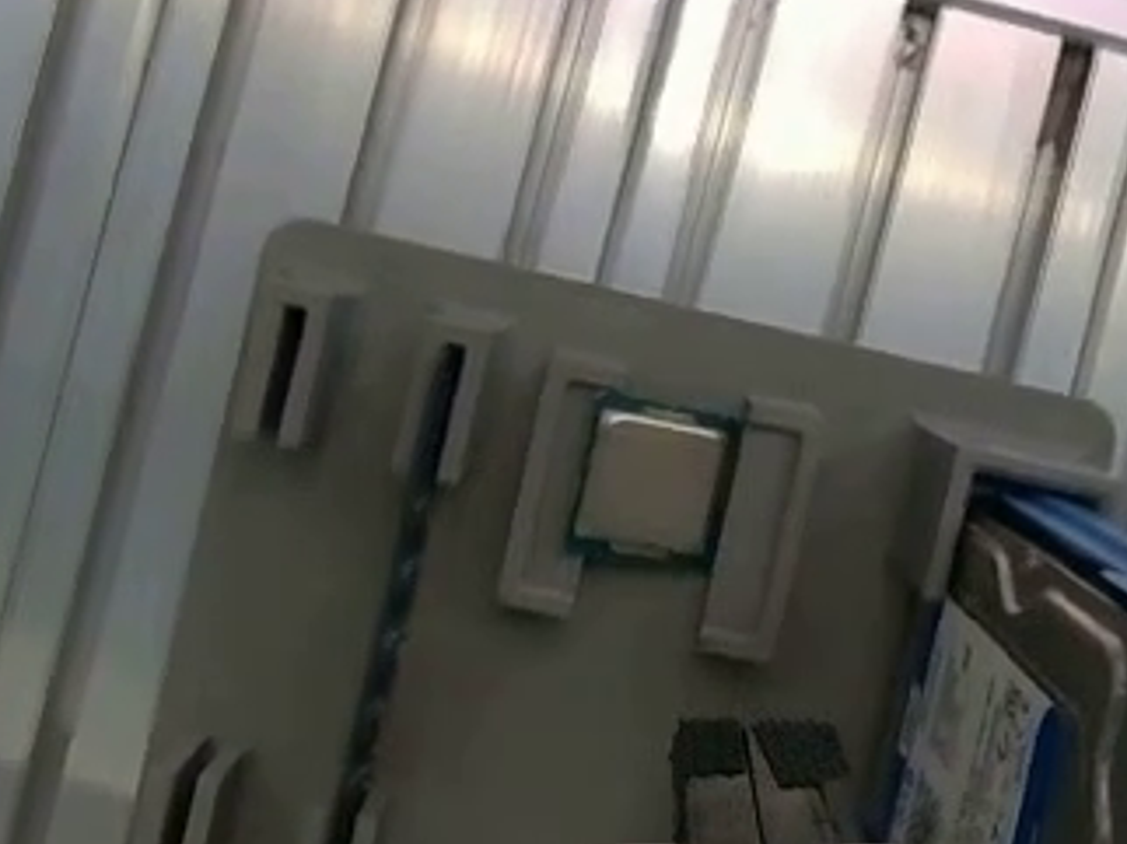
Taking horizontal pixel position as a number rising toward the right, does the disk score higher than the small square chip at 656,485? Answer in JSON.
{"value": "yes"}
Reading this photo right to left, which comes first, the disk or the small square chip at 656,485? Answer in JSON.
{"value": "the disk"}
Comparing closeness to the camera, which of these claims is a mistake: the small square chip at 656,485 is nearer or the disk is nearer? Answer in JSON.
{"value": "the small square chip is nearer"}
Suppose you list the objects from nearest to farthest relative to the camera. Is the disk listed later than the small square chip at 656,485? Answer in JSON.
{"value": "no"}
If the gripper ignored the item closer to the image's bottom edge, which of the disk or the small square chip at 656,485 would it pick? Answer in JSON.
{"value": "the small square chip"}
